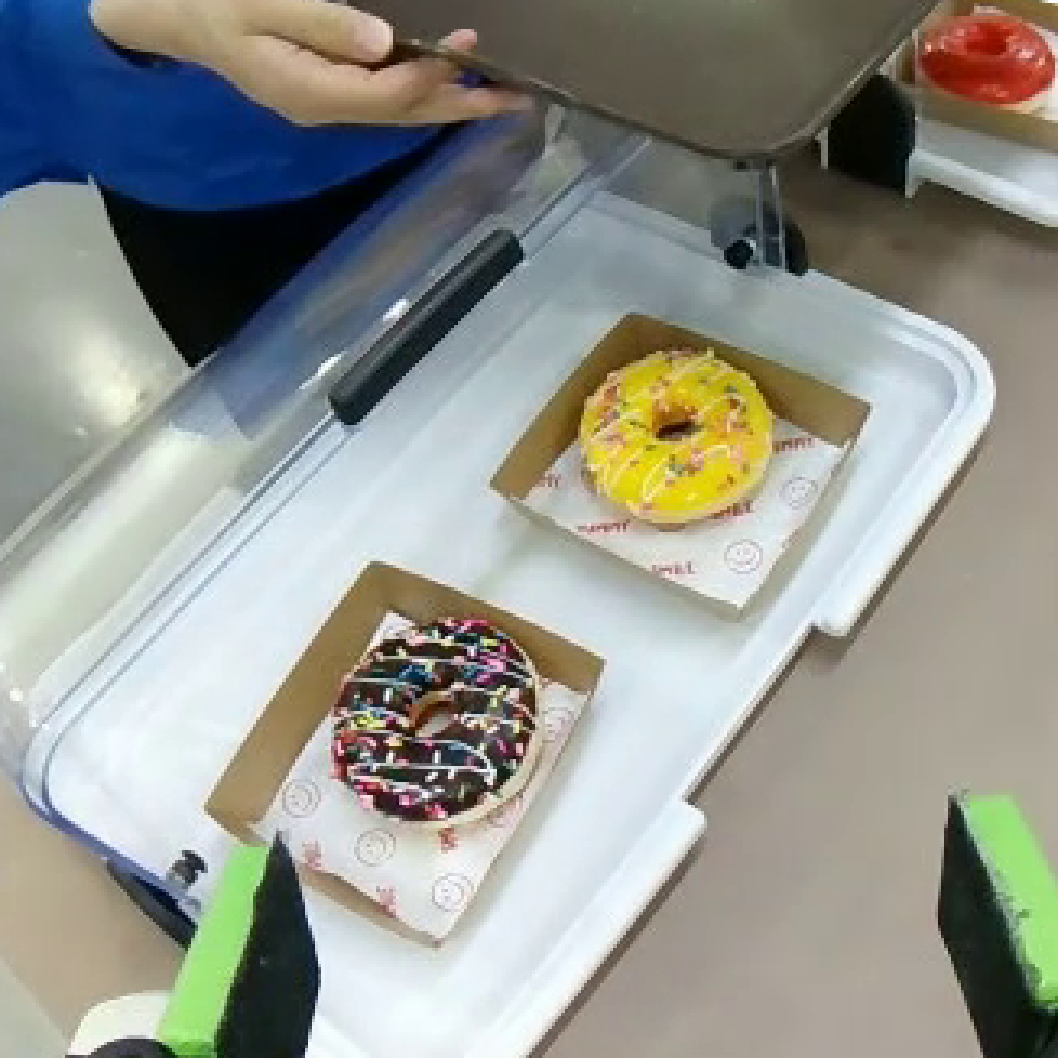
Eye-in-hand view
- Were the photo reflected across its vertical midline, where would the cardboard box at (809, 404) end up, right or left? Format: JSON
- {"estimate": "left"}
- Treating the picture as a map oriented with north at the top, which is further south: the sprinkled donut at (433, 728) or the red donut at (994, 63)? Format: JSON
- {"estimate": "the sprinkled donut"}
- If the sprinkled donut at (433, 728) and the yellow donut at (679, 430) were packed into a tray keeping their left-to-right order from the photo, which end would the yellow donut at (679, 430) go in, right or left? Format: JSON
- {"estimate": "right"}
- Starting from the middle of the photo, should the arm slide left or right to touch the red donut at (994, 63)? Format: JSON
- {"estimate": "right"}
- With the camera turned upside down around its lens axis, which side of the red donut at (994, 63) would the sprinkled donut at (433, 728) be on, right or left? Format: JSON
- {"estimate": "right"}
